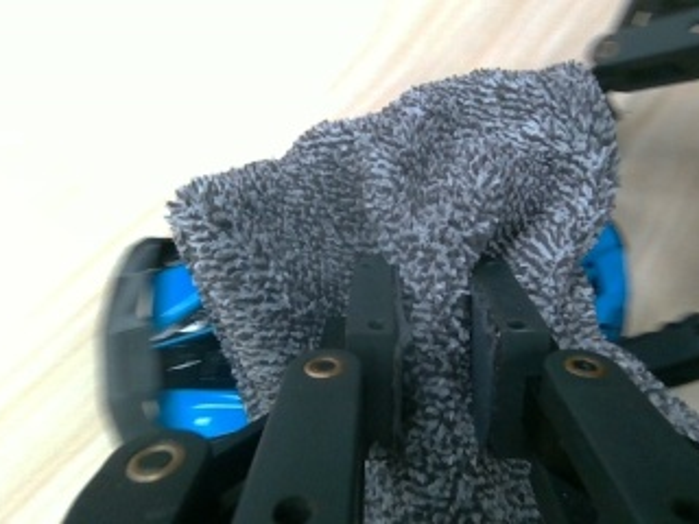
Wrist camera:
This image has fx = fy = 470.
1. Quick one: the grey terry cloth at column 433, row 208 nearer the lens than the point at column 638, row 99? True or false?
true
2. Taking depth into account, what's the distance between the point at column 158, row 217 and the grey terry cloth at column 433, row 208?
12.8 centimeters
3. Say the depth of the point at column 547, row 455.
6.7 centimeters
